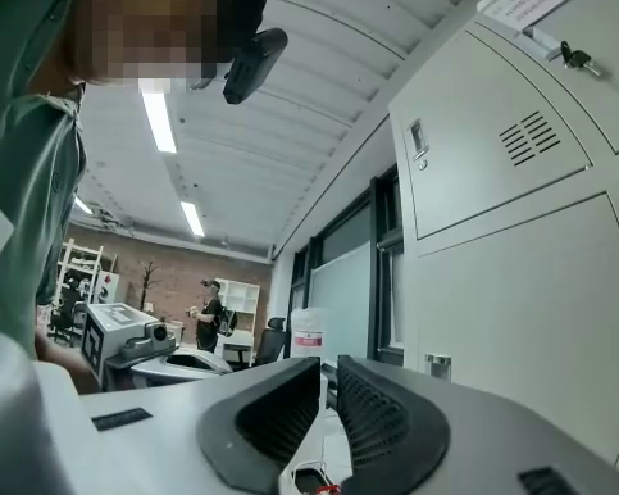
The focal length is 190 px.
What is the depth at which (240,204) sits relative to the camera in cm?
303.9

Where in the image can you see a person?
(215,310)

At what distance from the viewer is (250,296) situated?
424.6 centimetres

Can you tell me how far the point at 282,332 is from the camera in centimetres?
246.0

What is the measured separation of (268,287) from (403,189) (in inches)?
173.49

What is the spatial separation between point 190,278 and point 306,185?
11.247ft

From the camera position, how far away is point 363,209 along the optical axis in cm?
212.0

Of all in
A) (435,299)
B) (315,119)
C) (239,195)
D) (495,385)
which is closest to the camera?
(495,385)

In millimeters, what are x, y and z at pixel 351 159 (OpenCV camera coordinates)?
(368, -799, 1649)

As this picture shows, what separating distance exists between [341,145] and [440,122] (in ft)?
5.509

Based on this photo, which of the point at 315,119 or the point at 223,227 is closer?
the point at 315,119

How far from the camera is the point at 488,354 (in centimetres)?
14.0

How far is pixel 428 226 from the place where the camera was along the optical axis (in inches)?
10.77

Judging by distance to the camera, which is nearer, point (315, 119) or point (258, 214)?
point (315, 119)

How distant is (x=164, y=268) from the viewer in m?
3.934

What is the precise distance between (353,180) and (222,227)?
299.3 cm

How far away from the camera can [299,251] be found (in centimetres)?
396.8

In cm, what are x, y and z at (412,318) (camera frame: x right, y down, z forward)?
(15.8, 11.0, 26.2)
